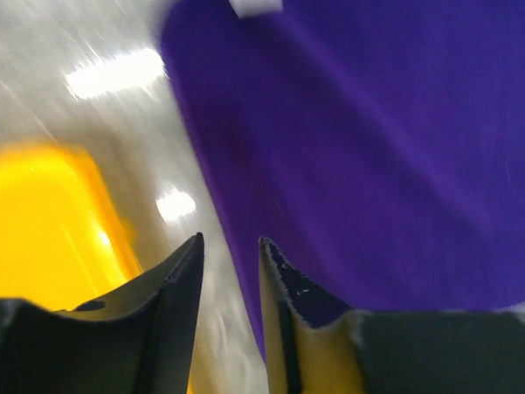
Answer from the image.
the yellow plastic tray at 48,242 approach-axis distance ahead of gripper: 4 cm.
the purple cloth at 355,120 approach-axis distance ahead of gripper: 10 cm.
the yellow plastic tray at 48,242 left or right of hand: Left.
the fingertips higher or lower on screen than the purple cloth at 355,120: Lower.
